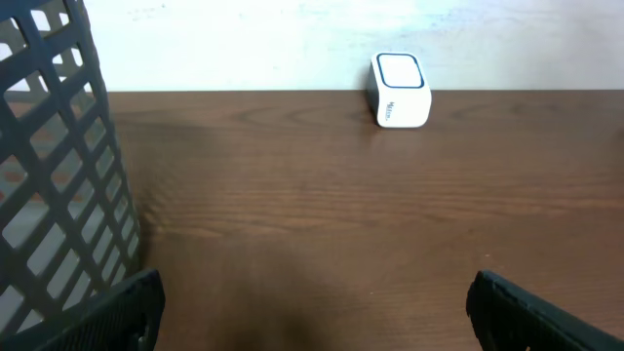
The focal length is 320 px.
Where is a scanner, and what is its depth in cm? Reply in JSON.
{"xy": [400, 90], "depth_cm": 48.8}
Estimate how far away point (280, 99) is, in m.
0.570
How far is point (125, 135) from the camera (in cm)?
46.1
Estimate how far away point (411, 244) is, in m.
0.354
